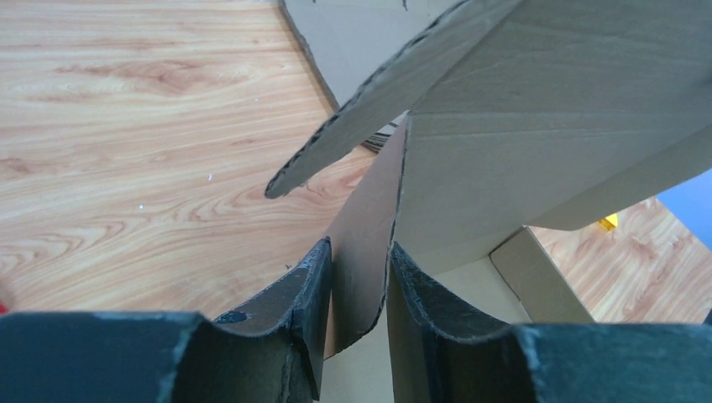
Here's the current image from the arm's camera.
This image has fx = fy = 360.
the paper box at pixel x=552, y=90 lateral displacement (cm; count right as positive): 7.0
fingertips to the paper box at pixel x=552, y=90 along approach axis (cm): 3.3
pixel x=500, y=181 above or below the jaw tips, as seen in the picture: above
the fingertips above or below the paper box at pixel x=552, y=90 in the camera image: below
